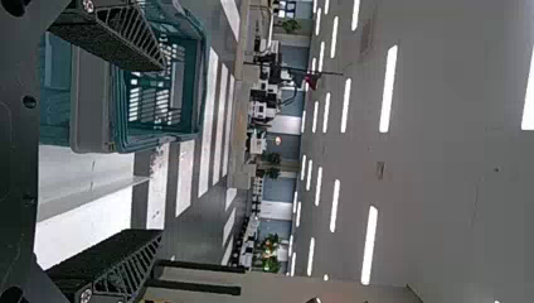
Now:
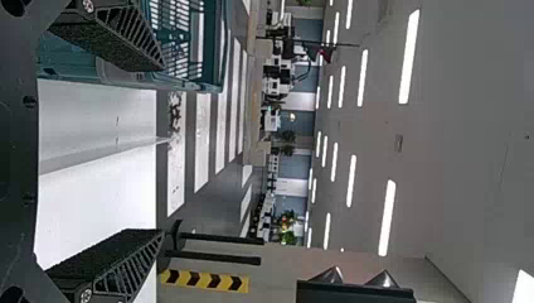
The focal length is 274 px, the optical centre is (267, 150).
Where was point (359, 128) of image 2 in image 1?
[343, 153]
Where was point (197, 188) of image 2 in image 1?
[178, 212]
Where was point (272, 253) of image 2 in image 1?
[253, 282]
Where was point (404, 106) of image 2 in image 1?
[385, 135]
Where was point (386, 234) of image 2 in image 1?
[368, 261]
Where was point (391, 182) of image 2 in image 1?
[373, 208]
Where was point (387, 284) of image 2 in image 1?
out of view
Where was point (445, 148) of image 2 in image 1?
[423, 177]
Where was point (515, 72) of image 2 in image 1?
[483, 109]
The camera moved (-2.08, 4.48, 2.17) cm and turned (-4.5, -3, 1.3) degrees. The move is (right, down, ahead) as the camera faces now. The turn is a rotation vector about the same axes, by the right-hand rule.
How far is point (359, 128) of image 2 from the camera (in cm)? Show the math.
Same point in image 1: (343, 153)
Lens distortion: small
Without the rotation = (343, 153) rotated by (4.5, 3, -1.3) degrees = (359, 129)
Parallax in y = 129 - 128 = 1 px, too small to triangulate
Depth ≈ 625.5 cm
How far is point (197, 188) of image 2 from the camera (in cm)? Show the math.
Same point in image 1: (178, 212)
Lens distortion: small
Without the rotation = (178, 212) rotated by (4.5, 3, -1.3) degrees = (196, 191)
Parallax in y = 191 - 188 = 3 px, too small to triangulate
Depth ≈ 331.2 cm
